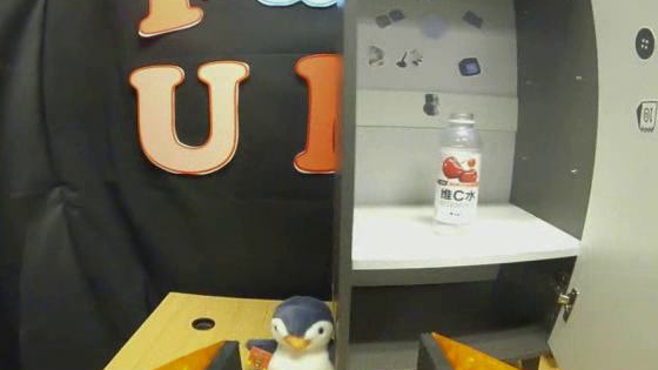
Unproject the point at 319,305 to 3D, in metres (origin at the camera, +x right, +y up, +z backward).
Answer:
(-0.015, -0.210, -0.546)

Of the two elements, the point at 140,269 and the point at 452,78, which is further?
the point at 140,269

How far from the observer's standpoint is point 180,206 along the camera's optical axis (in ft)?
3.018

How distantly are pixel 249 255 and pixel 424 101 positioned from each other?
1.996ft

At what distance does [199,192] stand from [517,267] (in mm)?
764

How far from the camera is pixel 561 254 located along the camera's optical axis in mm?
443

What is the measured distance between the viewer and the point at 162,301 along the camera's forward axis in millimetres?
916

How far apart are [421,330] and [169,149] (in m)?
0.749

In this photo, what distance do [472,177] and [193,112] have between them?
68.6cm

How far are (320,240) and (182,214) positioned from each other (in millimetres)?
365

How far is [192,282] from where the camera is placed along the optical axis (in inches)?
37.75

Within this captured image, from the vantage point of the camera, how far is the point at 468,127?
1.718 feet

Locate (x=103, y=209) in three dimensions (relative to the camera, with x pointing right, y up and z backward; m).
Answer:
(-0.636, -0.082, -0.927)

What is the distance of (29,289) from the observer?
748mm

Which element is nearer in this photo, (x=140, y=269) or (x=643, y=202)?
(x=643, y=202)

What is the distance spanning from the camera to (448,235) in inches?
20.65

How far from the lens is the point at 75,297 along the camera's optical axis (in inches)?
34.96

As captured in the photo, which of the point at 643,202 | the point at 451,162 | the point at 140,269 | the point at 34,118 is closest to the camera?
the point at 643,202

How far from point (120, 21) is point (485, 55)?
942mm

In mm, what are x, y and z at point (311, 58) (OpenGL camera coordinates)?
(-40, 341, -843)

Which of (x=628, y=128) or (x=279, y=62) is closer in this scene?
(x=628, y=128)

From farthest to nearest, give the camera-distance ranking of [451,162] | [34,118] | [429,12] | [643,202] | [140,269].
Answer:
1. [140,269]
2. [34,118]
3. [429,12]
4. [451,162]
5. [643,202]

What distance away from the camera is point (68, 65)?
833mm
